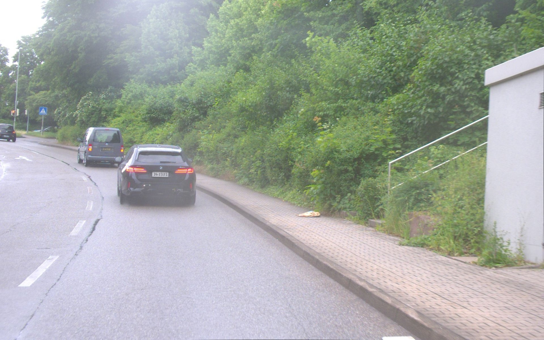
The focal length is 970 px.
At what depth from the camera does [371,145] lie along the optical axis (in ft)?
67.0

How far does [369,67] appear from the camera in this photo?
2352 centimetres

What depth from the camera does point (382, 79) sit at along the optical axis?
23.5 m

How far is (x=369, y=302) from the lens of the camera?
9787mm

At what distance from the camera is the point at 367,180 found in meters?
20.5

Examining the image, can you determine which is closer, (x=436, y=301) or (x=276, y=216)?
(x=436, y=301)

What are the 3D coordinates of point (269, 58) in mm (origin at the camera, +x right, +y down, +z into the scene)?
(-60, -5192, 46845)

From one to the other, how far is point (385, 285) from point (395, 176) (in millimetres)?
6875

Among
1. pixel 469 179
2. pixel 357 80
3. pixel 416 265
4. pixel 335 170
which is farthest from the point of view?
pixel 357 80

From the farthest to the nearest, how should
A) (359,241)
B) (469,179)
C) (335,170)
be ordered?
1. (335,170)
2. (469,179)
3. (359,241)

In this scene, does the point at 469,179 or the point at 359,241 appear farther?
the point at 469,179

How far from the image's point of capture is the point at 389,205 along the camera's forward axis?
1657 centimetres

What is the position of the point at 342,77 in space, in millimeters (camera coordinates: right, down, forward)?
(1911, -2320, 25533)

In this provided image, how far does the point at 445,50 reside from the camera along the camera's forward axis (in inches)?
790

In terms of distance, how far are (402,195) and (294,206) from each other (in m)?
6.29

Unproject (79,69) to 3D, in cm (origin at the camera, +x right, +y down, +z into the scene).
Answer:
(-1563, -794, 7965)

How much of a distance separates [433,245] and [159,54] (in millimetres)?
54238

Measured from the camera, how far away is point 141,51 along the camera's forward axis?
221ft

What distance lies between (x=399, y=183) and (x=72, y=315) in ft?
34.2

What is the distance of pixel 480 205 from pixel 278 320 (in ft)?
21.6

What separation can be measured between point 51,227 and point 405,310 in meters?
10.6

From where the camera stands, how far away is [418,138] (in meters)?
20.5

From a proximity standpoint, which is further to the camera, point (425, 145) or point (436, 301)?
point (425, 145)
